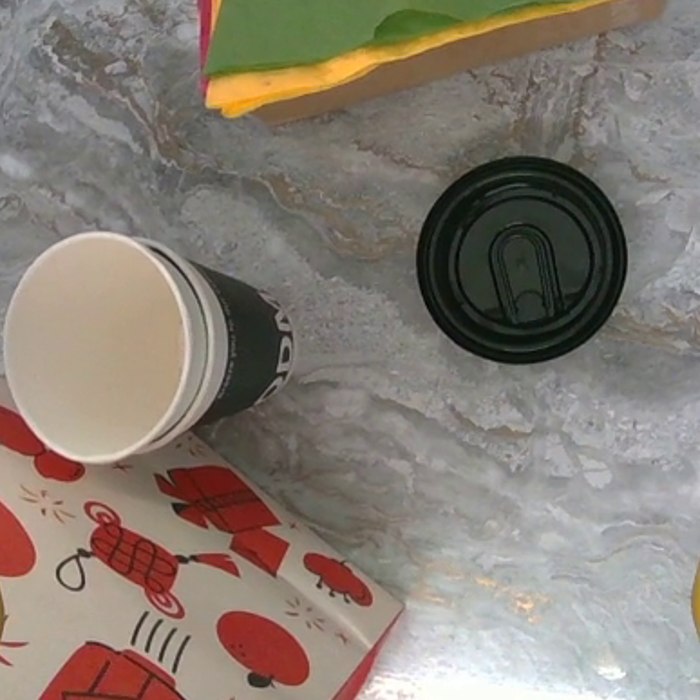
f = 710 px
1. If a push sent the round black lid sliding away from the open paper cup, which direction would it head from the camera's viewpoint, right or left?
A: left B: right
B
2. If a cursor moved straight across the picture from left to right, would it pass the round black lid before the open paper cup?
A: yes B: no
B
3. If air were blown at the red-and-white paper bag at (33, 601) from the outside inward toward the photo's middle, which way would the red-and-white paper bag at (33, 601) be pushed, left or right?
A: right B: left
A
